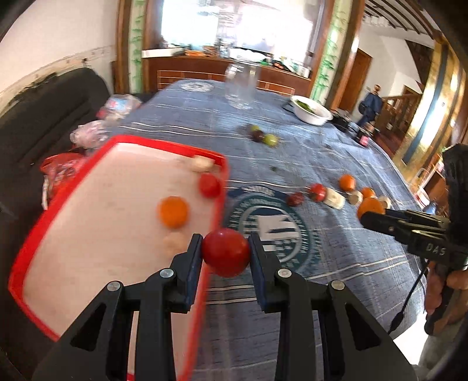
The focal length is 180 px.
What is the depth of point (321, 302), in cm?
6.0
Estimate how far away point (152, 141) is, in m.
0.27
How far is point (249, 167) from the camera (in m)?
0.30
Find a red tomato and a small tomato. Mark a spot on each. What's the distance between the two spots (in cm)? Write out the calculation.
Red tomato: at (225, 252), depth ~ 9.8 cm
Small tomato: at (209, 185), depth ~ 22.6 cm
Gap across the image ~ 4.7 cm
Depth gap = 22.6 - 9.8 = 12.8 cm
Distance = sqrt(gap across the image**2 + depth gap**2) = sqrt(4.7**2 + 12.8**2) = 13.6 cm
